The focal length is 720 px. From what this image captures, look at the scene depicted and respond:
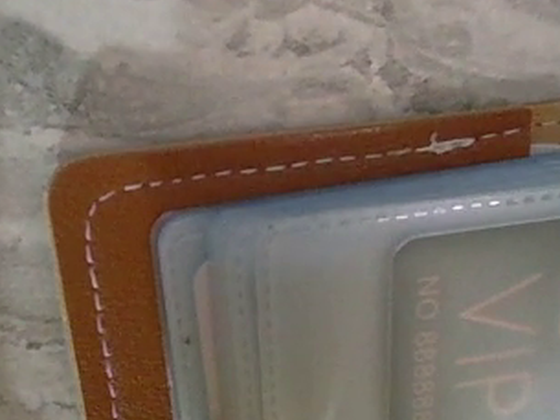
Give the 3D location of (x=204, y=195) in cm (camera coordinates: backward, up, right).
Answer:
(-7.9, 0.2, -0.8)

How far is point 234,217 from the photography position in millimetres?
78

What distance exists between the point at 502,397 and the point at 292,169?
0.132 ft

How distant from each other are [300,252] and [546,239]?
0.03m

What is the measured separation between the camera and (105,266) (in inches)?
3.10

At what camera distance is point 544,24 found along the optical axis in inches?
3.48

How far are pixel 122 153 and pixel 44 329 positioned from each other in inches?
0.92

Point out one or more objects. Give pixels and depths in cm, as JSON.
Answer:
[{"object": "open tan-brown leather card holder", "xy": [111, 362], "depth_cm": 8.2}]

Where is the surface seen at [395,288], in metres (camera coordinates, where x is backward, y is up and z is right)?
(-0.083, -0.009, 0.013)

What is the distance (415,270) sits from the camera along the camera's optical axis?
8.3cm

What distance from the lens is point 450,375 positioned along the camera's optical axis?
88mm

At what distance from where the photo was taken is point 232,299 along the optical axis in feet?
0.26

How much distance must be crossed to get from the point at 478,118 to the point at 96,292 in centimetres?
4.9

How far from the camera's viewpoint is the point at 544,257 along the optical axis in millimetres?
87

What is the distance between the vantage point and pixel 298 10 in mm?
79
